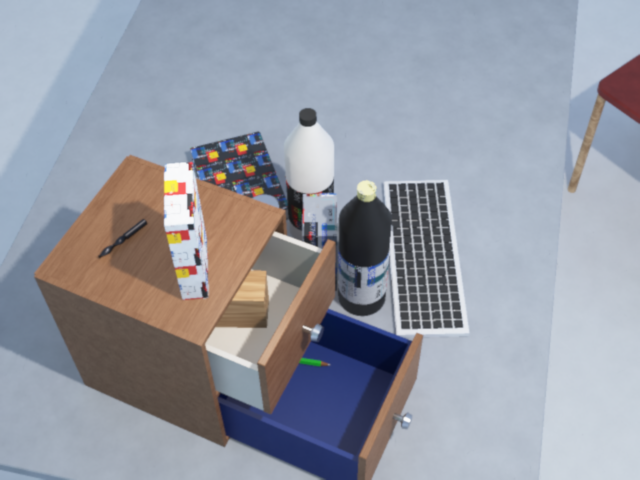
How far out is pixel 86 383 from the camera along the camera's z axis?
156.5 centimetres

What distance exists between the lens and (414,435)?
4.960ft

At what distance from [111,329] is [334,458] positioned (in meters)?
0.387

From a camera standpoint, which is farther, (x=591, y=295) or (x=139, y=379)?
(x=591, y=295)

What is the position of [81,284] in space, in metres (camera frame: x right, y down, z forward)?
(-0.342, 0.064, 1.299)

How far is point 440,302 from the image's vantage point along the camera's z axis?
1652 millimetres

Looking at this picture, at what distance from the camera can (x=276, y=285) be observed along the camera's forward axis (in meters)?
1.486

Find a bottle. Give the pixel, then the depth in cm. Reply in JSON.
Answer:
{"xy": [363, 252], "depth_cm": 149.4}

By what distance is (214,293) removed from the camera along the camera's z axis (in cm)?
128.7

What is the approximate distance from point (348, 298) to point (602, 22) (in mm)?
2299

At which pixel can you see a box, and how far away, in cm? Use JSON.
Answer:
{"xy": [186, 230], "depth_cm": 115.4}

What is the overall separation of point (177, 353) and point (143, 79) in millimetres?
927

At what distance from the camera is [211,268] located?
4.309 ft

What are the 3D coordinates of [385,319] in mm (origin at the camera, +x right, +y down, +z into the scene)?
(119, 145, 1648)

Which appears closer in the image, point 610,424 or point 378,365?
point 378,365

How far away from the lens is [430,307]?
1646 mm

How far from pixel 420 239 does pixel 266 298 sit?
1.409ft

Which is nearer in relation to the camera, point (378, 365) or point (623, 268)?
point (378, 365)

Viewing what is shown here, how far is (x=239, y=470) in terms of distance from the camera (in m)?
1.479
